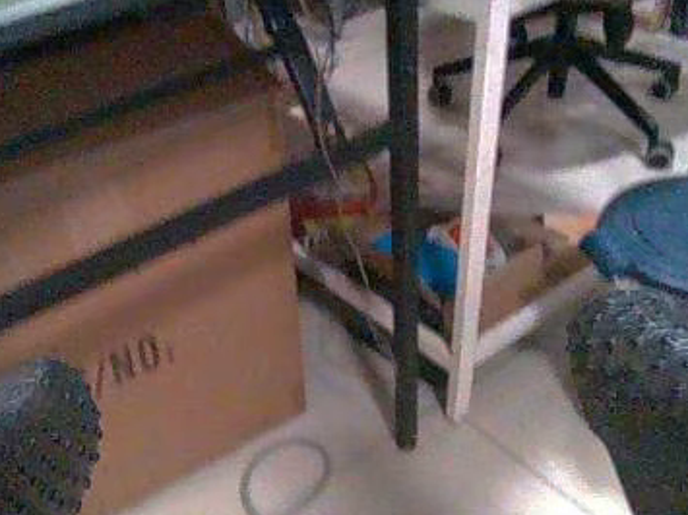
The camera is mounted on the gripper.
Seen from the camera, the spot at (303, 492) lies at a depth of 997 millimeters.
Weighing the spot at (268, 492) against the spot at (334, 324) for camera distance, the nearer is the spot at (268, 492).
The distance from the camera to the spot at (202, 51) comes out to 810 millimeters.
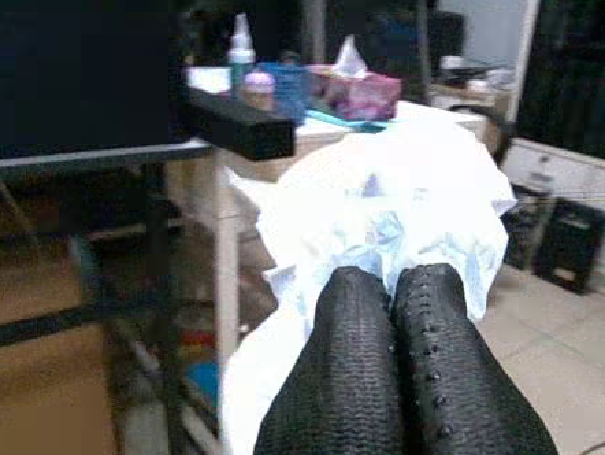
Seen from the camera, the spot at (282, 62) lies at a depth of 871 millimeters.
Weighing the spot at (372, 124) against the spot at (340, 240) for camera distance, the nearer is the spot at (340, 240).
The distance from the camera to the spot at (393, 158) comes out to 126 millimeters.
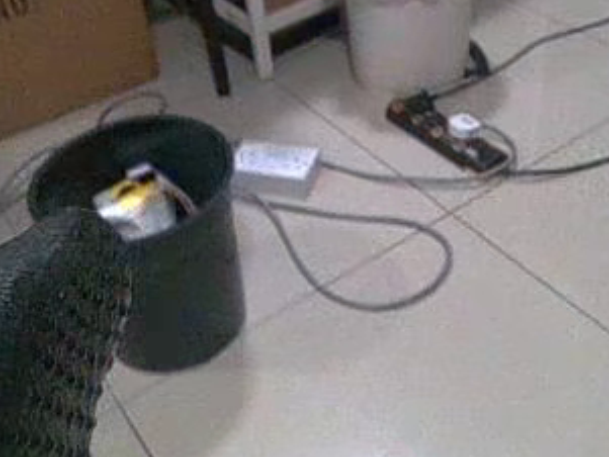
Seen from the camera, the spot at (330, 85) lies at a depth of 1463 millimeters.
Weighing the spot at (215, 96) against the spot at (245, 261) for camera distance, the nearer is the spot at (245, 261).
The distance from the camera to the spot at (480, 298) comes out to 1072 millimeters.
